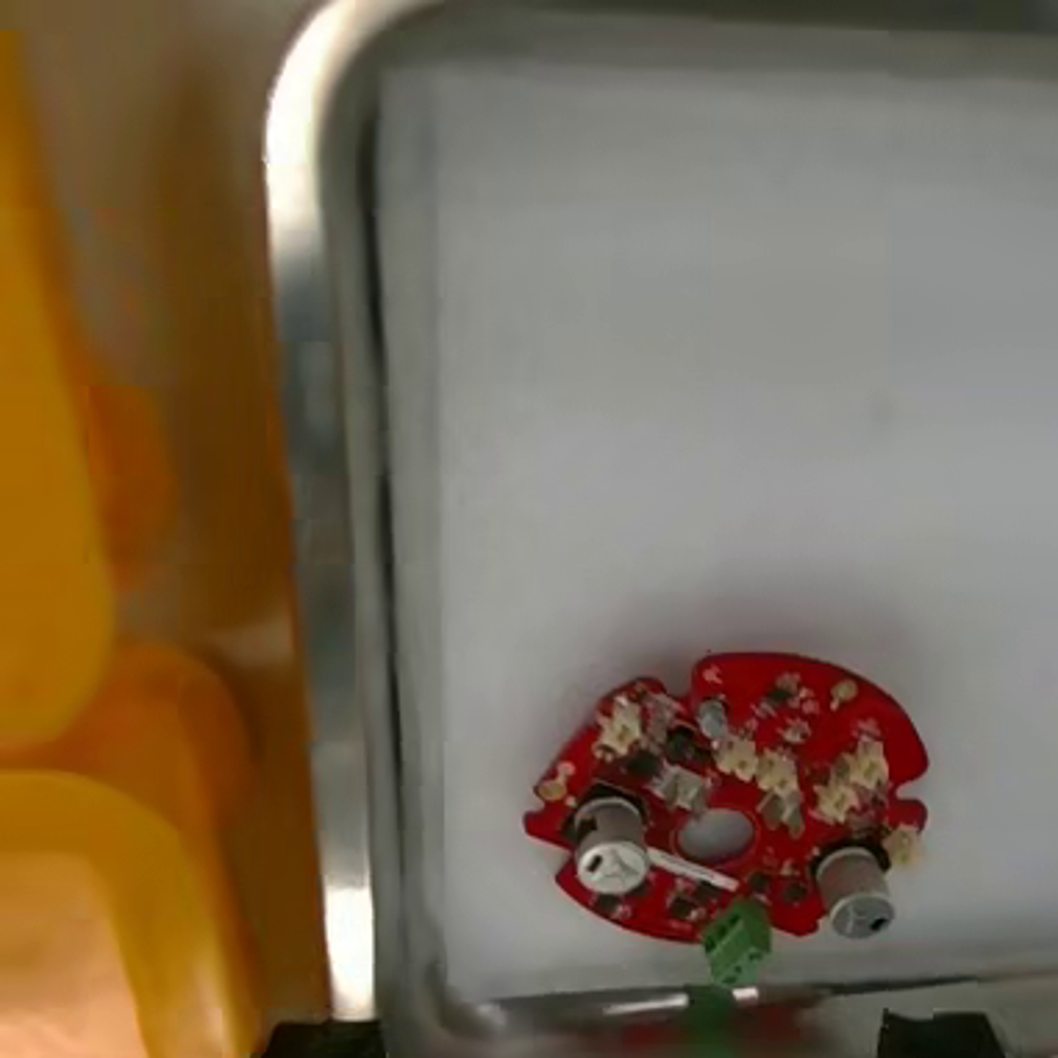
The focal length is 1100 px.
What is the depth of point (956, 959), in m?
0.29
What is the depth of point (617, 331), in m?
0.22
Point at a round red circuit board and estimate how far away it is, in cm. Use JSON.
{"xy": [803, 759], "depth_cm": 24.9}
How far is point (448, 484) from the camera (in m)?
0.23
